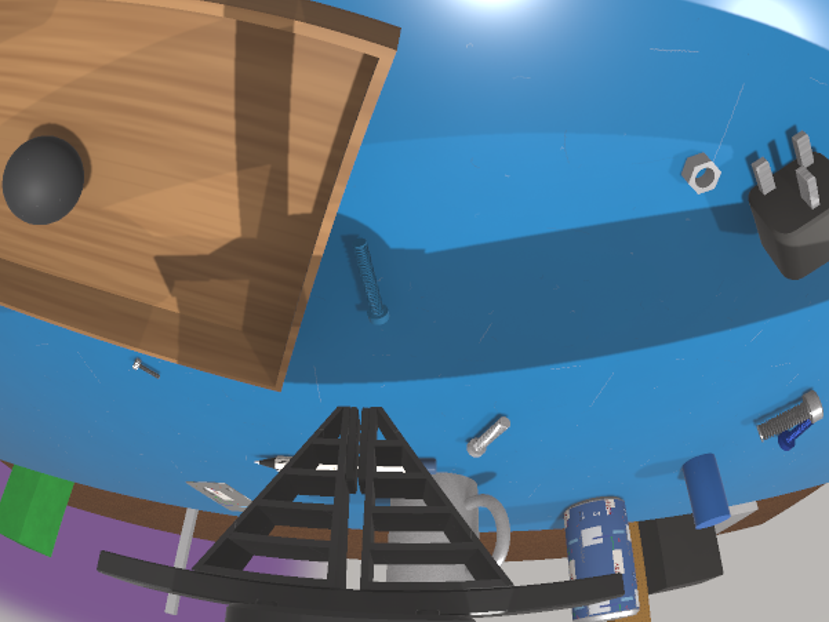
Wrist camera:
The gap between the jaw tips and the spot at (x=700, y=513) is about 0.346m.
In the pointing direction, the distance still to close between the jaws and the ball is 0.051m.
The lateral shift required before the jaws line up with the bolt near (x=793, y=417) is 0.319m to the right.
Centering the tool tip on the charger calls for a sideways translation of 0.158m to the right.
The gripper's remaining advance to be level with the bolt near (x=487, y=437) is 0.061m.
